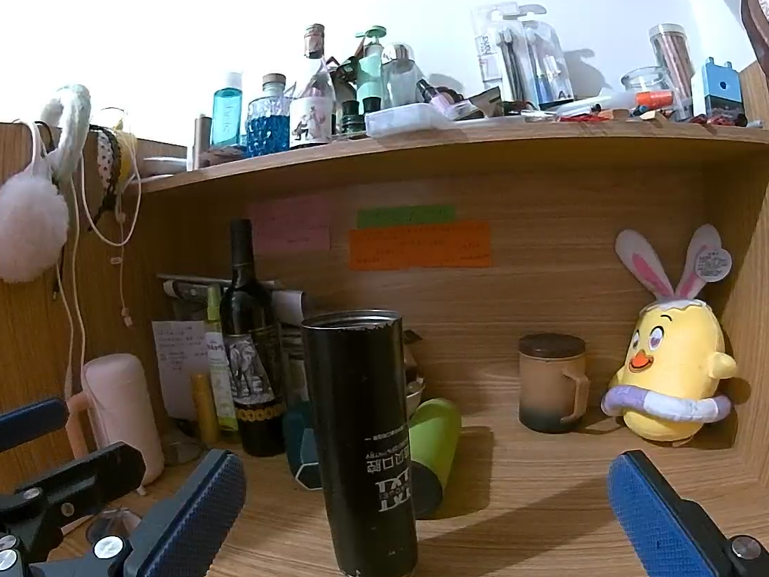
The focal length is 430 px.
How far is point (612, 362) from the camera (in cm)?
59.3
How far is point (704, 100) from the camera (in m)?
0.35
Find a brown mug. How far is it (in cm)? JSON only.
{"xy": [551, 360], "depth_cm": 51.8}
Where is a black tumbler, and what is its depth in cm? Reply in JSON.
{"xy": [353, 350], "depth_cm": 24.2}
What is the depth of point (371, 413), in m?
0.25
